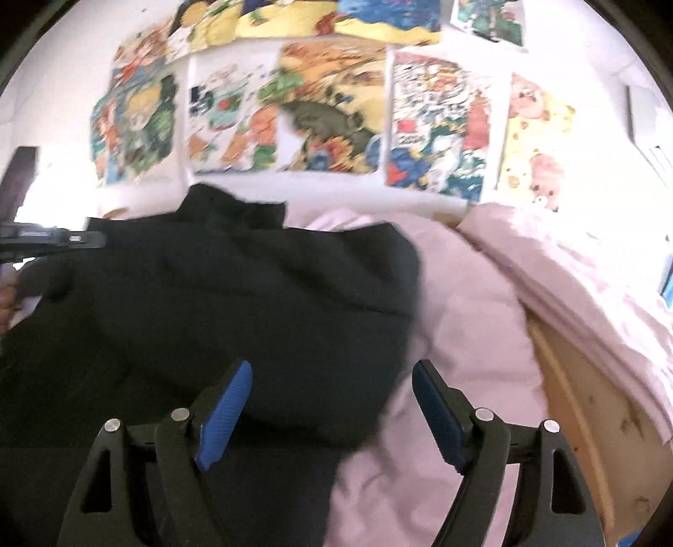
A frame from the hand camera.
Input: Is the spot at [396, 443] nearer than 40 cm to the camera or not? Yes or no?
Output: yes
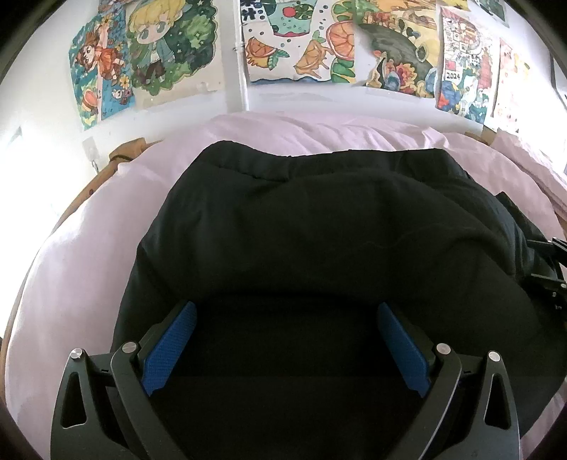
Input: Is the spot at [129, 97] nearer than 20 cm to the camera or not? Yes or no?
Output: no
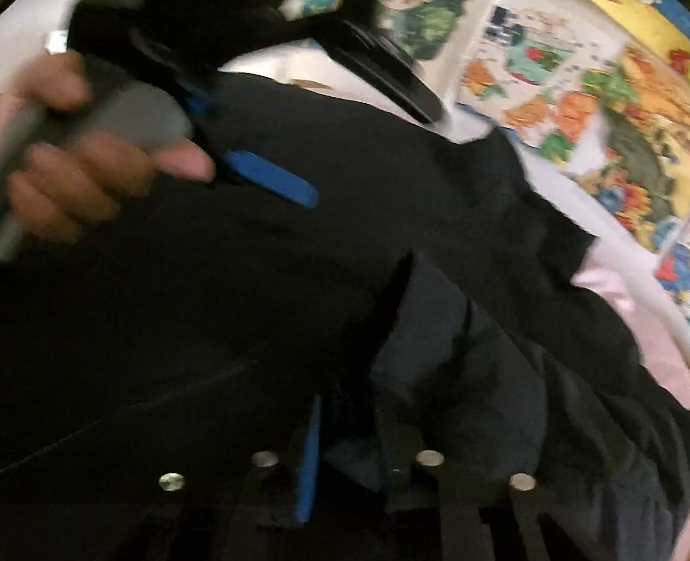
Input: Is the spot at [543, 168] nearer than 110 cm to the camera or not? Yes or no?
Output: yes
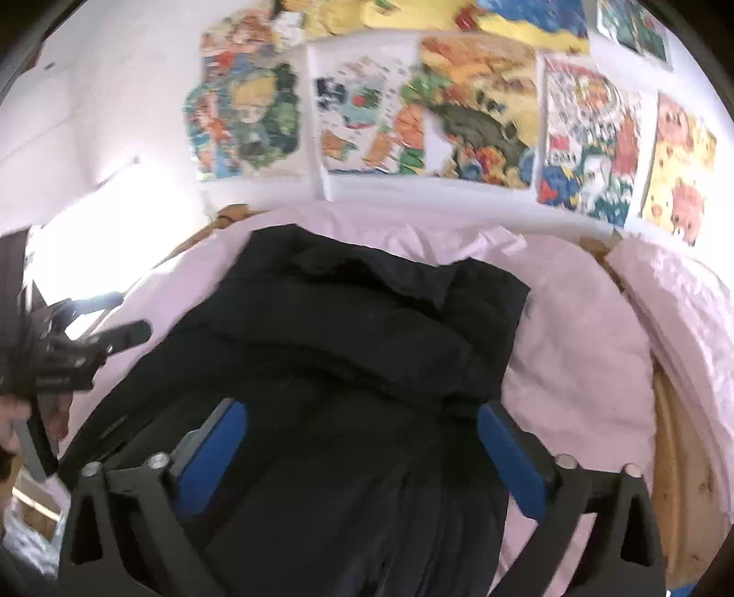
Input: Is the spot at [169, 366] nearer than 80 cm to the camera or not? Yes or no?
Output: yes
